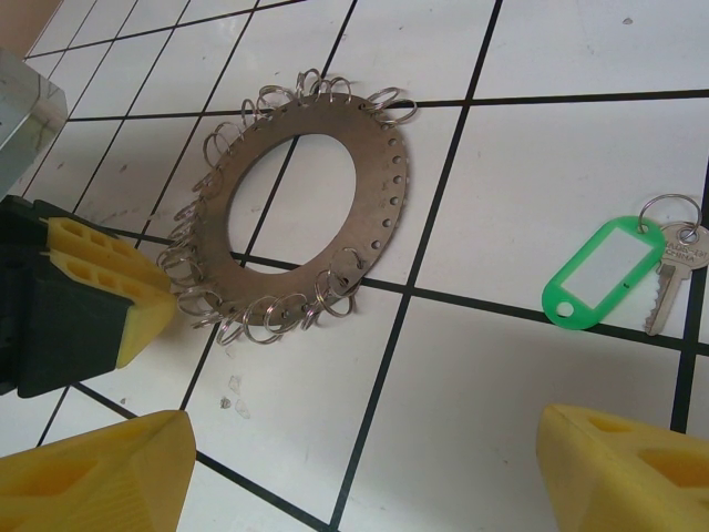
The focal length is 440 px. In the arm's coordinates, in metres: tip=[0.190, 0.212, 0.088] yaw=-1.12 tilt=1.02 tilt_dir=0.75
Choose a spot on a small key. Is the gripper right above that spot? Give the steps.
Small key: at (682, 257)
Spot straight below the gripper: (460, 457)
Offset right in the image ~ 0.085 m
Offset up in the image ~ 0.059 m
Image right, in the arm's axes = (cos(yaw), sin(yaw)) = (cos(-1.12), sin(-1.12)) = (0.436, -0.900)
Image up, in the arm's axes = (-sin(yaw), cos(yaw)) = (0.900, 0.436)
Move = offset right * image right + offset up * image up = 0.085 * (0.436, -0.900) + 0.059 * (0.900, 0.436) = (0.090, -0.051) m
Goal = tip + move = (0.190, 0.212) + (0.090, -0.051) = (0.280, 0.161) m
Length of the move = sqrt(0.090**2 + (-0.051)**2) = 0.103 m
Lined up (within 0.02 m)? 0.103 >= 0.02, so no
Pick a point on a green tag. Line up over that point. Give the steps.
Green tag: at (618, 255)
Spot straight below the gripper: (460, 457)
Offset right in the image ~ 0.067 m
Offset up in the image ~ 0.064 m
Image right, in the arm's axes = (cos(yaw), sin(yaw)) = (cos(-1.12), sin(-1.12)) = (0.436, -0.900)
Image up, in the arm's axes = (-sin(yaw), cos(yaw)) = (0.900, 0.436)
Move = offset right * image right + offset up * image up = 0.067 * (0.436, -0.900) + 0.064 * (0.900, 0.436) = (0.087, -0.032) m
Goal = tip + move = (0.190, 0.212) + (0.087, -0.032) = (0.277, 0.180) m
Length of the move = sqrt(0.087**2 + (-0.032)**2) = 0.093 m
Lined up before the move (within 0.02 m)? 0.093 >= 0.02, so no
